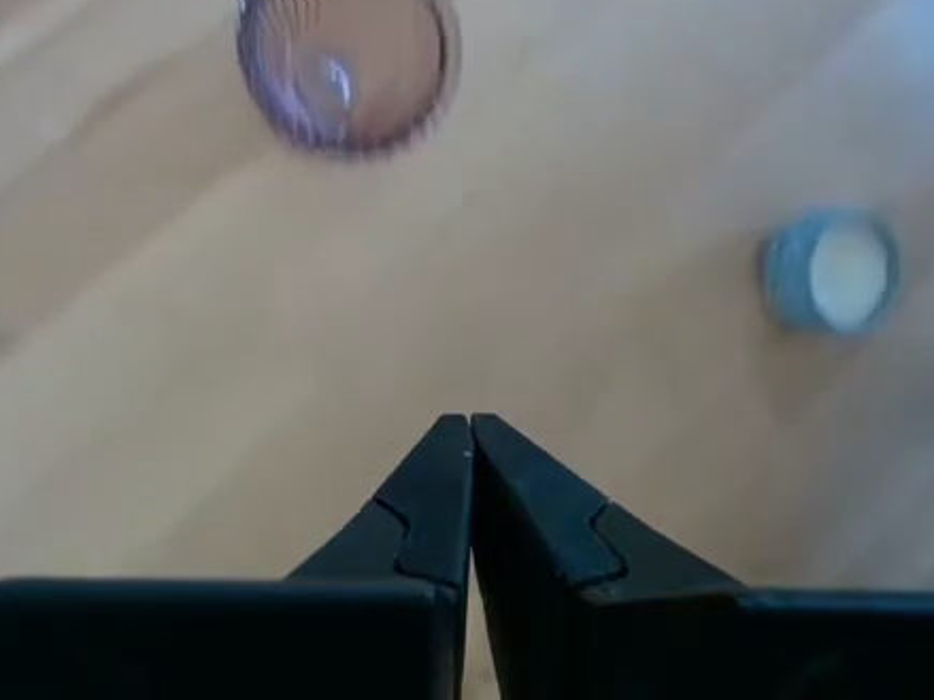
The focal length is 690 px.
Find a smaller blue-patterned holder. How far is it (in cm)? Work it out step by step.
Pixel: (788, 250)
Endpoints: (762, 272), (901, 272)
Span in pixels = 901 - 762 = 139 px
True span: about 6.8 cm
Depth = focal length * true span / span in pixels = 690 * 6.8 / 139 = 33.8 cm
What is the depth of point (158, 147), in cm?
27.6
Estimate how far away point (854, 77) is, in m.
0.364
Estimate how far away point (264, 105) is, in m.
0.278
